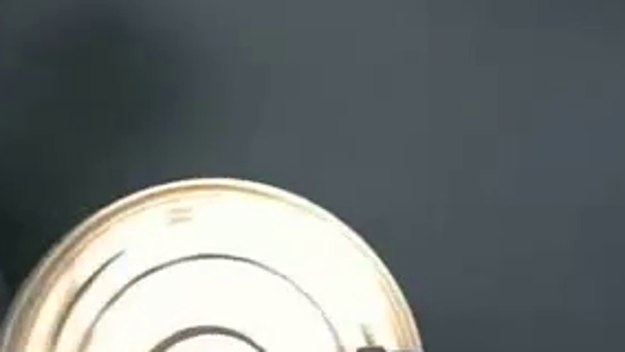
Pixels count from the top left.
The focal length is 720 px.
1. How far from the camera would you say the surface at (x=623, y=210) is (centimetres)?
17.7
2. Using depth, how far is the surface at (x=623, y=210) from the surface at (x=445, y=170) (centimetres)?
4.5
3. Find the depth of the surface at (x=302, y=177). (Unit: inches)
7.4
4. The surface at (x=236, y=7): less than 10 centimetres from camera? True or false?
False.
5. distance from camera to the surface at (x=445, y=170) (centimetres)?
18.4
